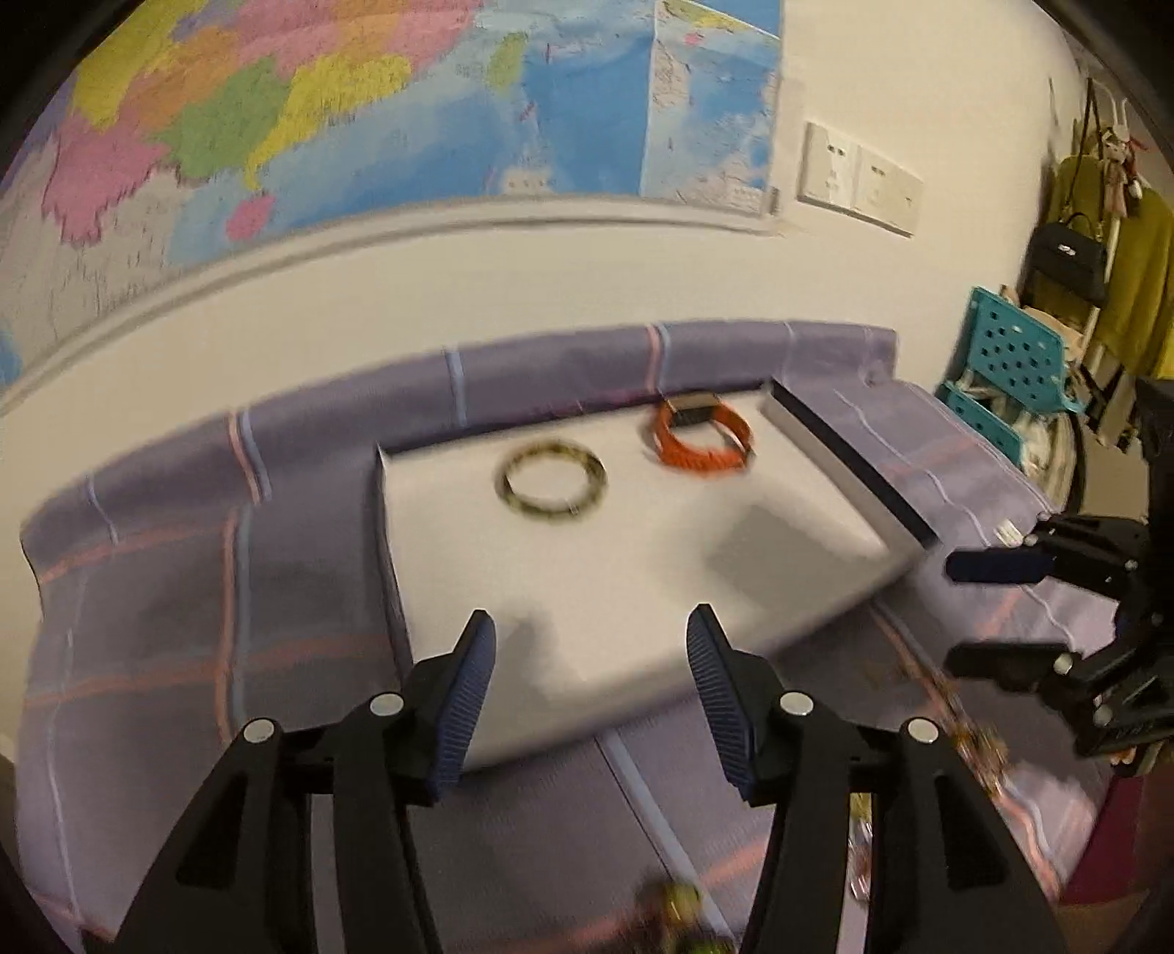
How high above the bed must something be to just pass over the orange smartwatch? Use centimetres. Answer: Its top is 2.2 cm up.
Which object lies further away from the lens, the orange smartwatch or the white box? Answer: The orange smartwatch.
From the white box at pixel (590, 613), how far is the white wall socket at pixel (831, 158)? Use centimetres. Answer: Around 47.5 cm, point to point.
